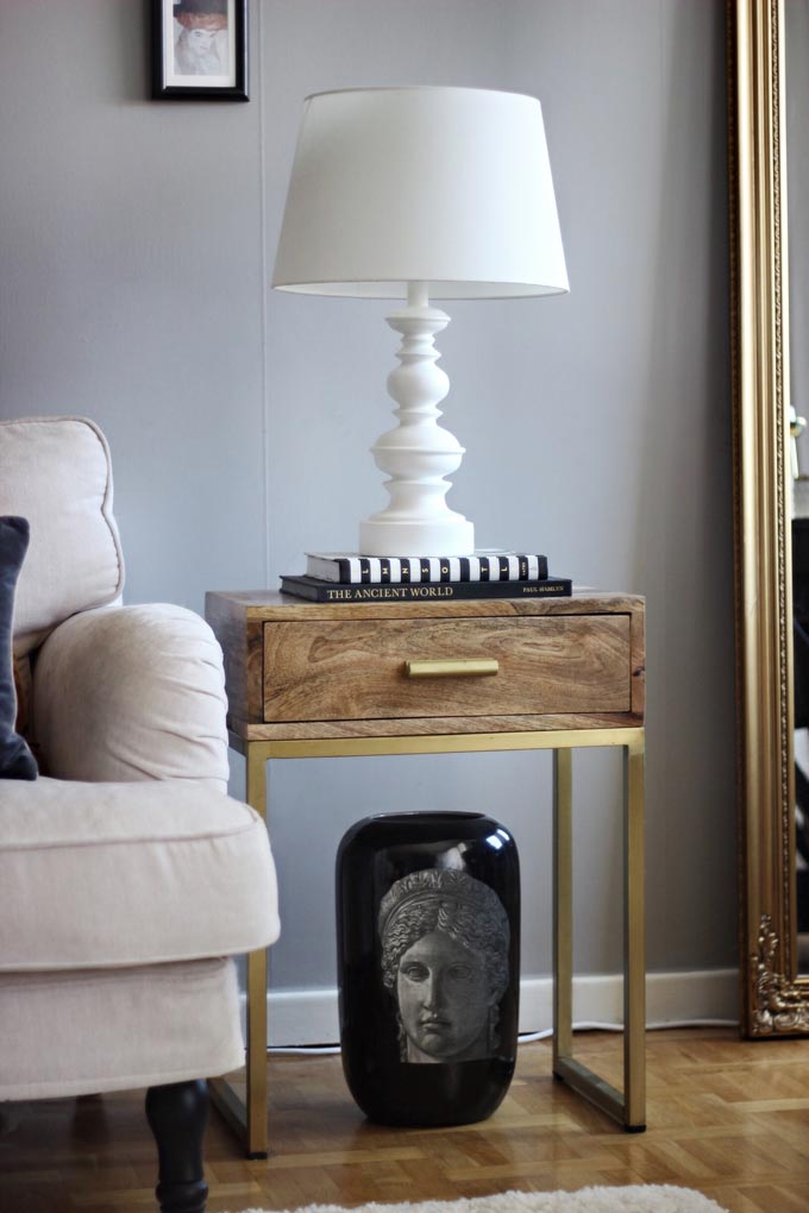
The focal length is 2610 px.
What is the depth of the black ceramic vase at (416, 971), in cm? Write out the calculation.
Endpoints: (426, 811), (426, 1129)
Actual size ≈ 36.0 cm
Apparent size = 1129 - 811 = 318 px
Distance from the camera = focal length * actual size / apparent size = 2610 * 36.0 / 318 = 295.5 cm
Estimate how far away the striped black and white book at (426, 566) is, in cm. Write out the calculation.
Endpoints: (305, 571), (548, 566)
Actual size ≈ 27.2 cm
Apparent size = sqrt((548 - 305)^2 + (571 - 566)^2) = 243 px
Distance from the camera = focal length * actual size / apparent size = 2610 * 27.2 / 243 = 292.1 cm
